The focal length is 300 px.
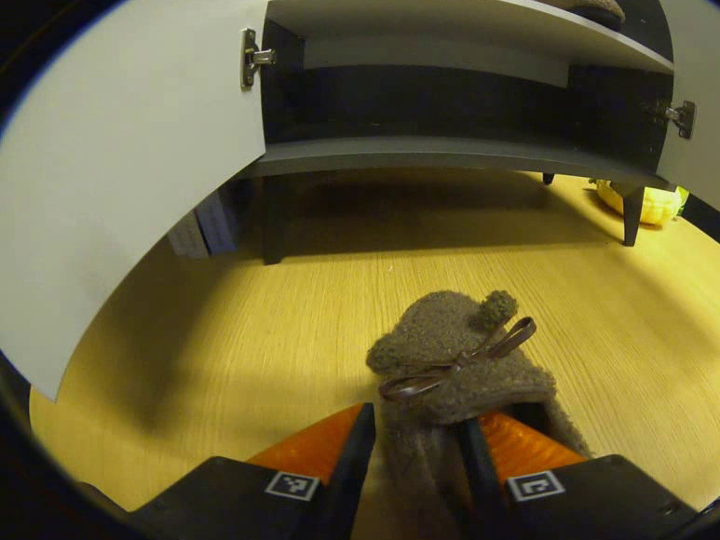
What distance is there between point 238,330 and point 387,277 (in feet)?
0.49

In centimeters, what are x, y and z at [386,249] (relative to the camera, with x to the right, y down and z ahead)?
(2.8, -2.5, 32.3)

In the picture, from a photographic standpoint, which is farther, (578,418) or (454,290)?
(454,290)

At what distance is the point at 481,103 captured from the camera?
1.301ft

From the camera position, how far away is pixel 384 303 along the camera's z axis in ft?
0.84

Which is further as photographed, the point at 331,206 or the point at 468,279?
the point at 331,206

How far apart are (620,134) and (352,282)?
43.9cm

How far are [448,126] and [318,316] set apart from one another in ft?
1.05

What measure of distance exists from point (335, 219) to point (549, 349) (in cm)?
30.5

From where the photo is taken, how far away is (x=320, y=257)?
32.3 centimetres

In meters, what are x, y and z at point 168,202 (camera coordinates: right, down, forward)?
(-0.096, -0.036, 0.120)

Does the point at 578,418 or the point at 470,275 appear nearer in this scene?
the point at 578,418

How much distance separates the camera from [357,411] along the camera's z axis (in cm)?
13.4

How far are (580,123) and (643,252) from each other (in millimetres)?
273

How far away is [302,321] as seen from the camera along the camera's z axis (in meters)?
0.25

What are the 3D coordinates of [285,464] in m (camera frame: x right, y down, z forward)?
(-0.032, 0.080, 0.085)

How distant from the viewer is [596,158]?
24.5 centimetres

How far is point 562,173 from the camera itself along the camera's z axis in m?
0.22

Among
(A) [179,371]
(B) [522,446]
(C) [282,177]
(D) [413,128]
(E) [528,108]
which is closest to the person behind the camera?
(B) [522,446]

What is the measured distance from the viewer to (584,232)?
32.6 cm

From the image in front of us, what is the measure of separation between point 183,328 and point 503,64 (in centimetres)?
61.6

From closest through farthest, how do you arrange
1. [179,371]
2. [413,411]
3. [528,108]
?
[413,411] → [179,371] → [528,108]

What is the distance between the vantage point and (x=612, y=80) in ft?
0.75
